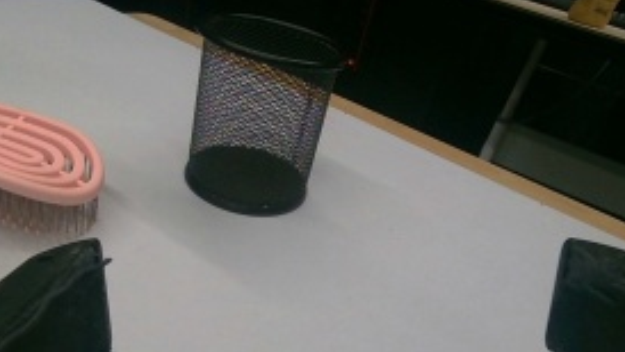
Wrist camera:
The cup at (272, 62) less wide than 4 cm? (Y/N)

N

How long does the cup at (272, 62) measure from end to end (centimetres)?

around 12.5 cm

